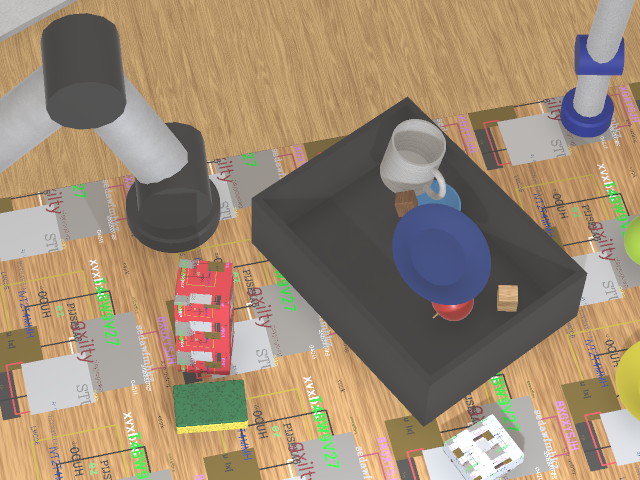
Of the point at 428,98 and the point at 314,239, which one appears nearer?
the point at 314,239

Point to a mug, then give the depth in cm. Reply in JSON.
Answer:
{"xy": [414, 159], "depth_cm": 332.5}

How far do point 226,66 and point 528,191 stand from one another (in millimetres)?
1093

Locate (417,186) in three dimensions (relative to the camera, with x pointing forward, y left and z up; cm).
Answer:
(327.2, -14.4, 7.9)

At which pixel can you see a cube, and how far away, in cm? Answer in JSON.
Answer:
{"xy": [507, 298], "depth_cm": 326.8}

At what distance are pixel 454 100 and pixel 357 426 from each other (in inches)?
50.07

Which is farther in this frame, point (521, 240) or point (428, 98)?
point (428, 98)

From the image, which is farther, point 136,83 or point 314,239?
point 136,83

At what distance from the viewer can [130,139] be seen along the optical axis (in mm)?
3120

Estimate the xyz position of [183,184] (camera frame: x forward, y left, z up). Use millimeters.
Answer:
(3209, 197, 80)

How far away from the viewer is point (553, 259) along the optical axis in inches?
127.07

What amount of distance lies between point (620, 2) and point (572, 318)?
1.569 feet

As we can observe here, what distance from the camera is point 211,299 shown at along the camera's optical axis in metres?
3.061

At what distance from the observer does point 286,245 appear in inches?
127.31

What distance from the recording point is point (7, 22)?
4.365 metres

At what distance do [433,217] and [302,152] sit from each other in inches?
11.89

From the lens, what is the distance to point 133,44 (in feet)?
14.324

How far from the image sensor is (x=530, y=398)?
3214mm

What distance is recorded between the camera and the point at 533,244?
3254 millimetres
